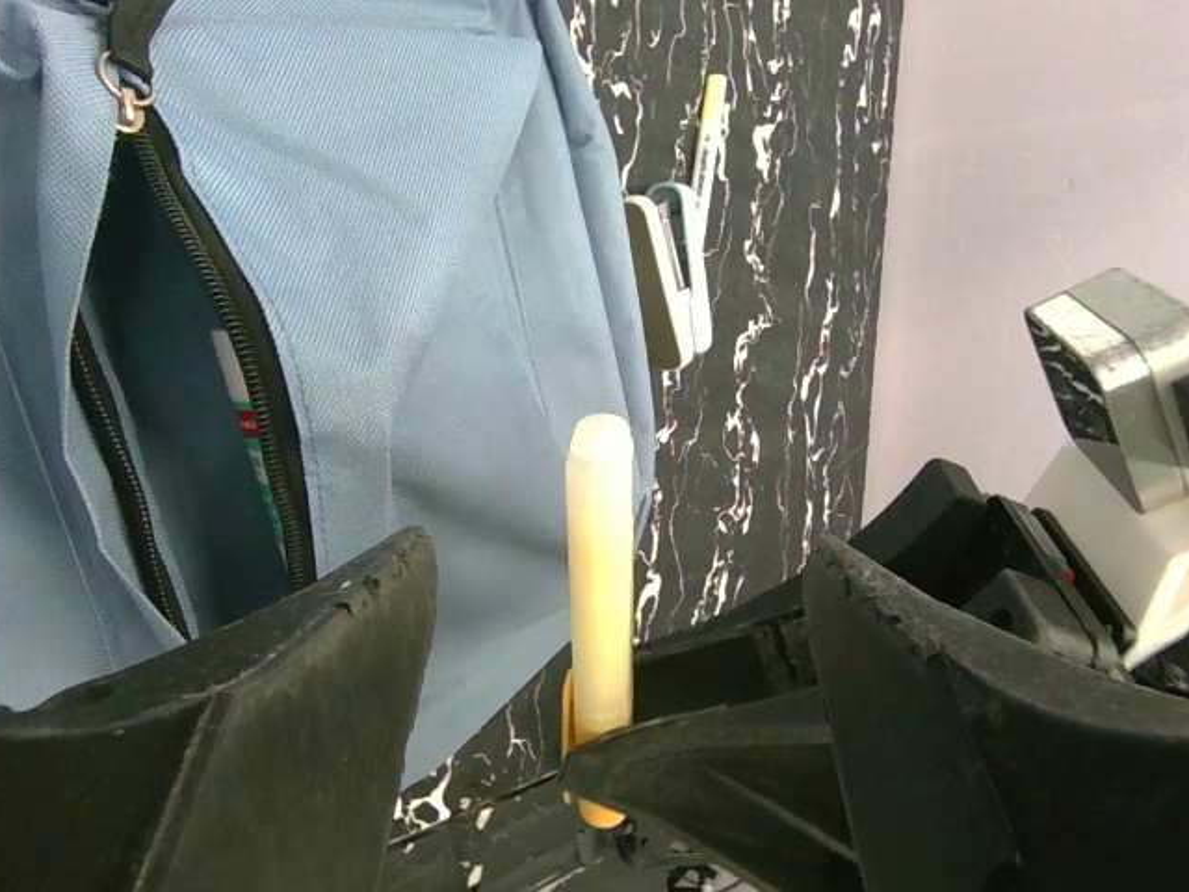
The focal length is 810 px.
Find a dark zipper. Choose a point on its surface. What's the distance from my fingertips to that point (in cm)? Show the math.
Where the fingertips would meet: at (617, 549), depth ≈ 14.9 cm
Dark zipper: at (95, 398), depth ≈ 18.6 cm
Forward = object depth − fingertip depth = 18.6 − 14.9 = 3.7 cm
Right of the fingertips ≈ -12.3 cm
Down from the fingertips ≈ -3.1 cm
Total distance = √(forward² + right² + down²) = √(3.7² + (-12.3)² + (-3.1)²) = 13.2 cm
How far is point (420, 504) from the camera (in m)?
0.238
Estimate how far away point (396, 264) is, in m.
0.211
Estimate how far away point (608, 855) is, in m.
0.512
